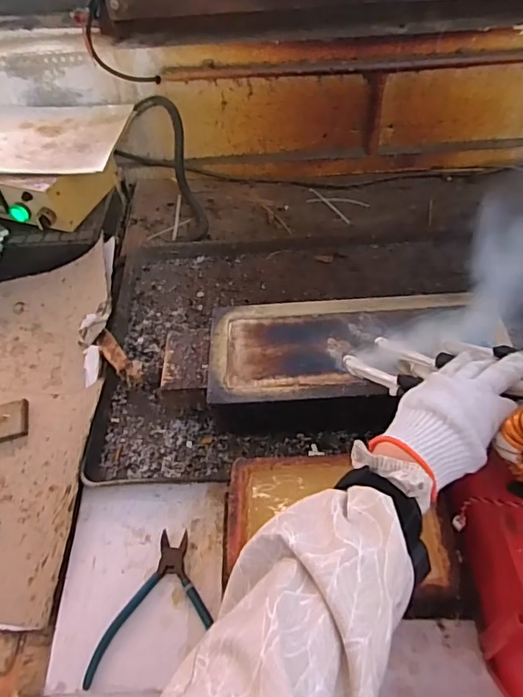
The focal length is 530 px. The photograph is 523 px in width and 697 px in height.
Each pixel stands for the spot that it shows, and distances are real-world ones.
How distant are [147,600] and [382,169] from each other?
0.815 m

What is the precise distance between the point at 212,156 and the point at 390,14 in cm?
38.9

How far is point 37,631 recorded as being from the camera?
554 mm

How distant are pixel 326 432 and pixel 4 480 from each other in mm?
394

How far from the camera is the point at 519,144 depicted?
95.0cm

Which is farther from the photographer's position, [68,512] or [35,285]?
[35,285]

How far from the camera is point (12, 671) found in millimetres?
540

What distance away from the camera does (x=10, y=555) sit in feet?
1.974

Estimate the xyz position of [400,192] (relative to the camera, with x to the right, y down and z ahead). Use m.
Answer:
(0.252, -0.284, 0.937)

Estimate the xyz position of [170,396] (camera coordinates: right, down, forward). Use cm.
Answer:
(-10.4, 5.4, 61.6)

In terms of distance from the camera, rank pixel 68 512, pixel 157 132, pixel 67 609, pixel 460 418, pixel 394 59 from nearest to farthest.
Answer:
pixel 460 418
pixel 67 609
pixel 68 512
pixel 394 59
pixel 157 132

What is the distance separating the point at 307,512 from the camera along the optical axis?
1.163ft

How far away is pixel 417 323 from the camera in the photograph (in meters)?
0.604

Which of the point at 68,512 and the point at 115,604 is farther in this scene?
the point at 68,512

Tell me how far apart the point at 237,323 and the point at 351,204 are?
40.7 cm

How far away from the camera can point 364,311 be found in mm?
642

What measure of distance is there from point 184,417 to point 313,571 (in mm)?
388

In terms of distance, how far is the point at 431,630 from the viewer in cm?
50.2

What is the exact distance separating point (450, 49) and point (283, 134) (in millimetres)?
311

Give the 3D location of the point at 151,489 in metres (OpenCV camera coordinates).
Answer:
(-0.122, 0.156, 0.608)

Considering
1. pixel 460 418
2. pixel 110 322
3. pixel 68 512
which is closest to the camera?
pixel 460 418

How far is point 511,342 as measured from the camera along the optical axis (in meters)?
0.612
